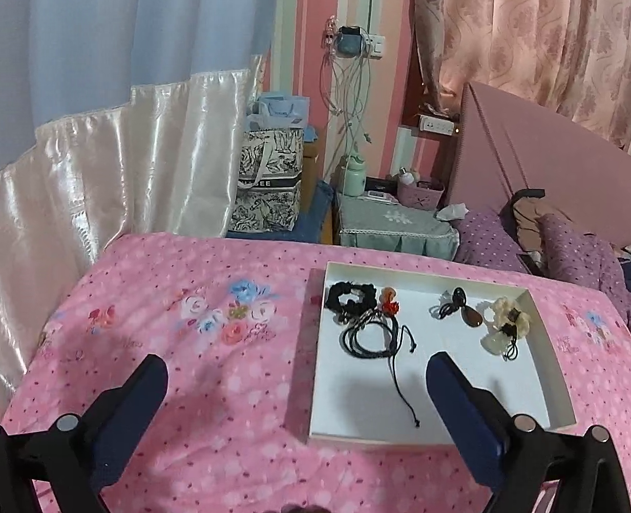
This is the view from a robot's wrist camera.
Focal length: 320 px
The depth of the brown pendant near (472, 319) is 40 cm.
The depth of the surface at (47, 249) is 30 cm.
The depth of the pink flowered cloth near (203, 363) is 31 cm.
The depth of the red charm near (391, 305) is 40 cm.
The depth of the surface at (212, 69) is 57 cm.
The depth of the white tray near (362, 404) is 30 cm.
